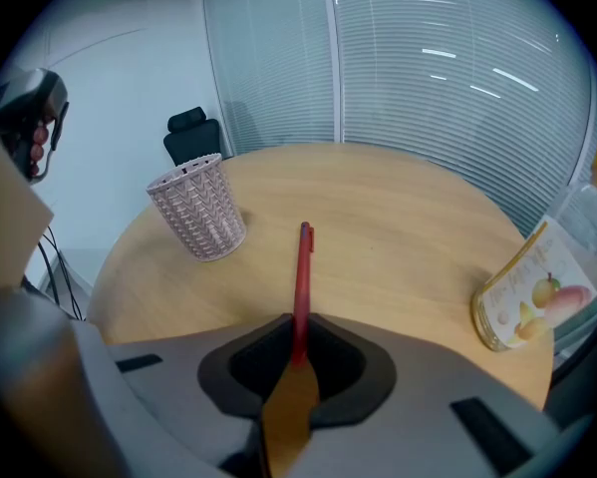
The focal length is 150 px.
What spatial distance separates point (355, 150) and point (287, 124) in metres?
0.525

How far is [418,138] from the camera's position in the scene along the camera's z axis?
0.443m

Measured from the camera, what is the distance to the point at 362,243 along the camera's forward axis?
0.164 meters

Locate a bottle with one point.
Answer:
[537,289]

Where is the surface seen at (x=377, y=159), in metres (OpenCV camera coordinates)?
(0.246, -0.250, 0.407)

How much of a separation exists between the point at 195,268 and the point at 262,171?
325 mm

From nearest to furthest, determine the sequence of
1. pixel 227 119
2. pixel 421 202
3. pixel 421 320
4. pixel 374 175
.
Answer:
pixel 421 320, pixel 421 202, pixel 374 175, pixel 227 119

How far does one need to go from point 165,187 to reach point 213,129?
144.4 centimetres

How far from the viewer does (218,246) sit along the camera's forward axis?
16.0 centimetres

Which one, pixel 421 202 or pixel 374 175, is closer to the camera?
pixel 421 202

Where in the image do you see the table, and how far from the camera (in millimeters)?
(397, 229), 176 millimeters

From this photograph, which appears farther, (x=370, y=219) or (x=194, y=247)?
(x=370, y=219)

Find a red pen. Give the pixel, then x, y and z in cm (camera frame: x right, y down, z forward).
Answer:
(302, 268), at (0.4, 2.8, 13.8)

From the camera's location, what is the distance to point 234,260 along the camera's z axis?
165 millimetres

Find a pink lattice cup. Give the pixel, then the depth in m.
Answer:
[199,208], 0.126 m

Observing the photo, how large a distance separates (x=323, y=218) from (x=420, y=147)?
63.2 centimetres

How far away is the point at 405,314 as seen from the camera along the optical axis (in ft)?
0.338

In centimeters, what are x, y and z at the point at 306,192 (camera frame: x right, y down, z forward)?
(1.5, -8.6, 26.8)

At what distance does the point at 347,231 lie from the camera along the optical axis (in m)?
0.182

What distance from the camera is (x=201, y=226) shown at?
5.36 inches

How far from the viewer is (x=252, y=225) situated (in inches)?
8.32
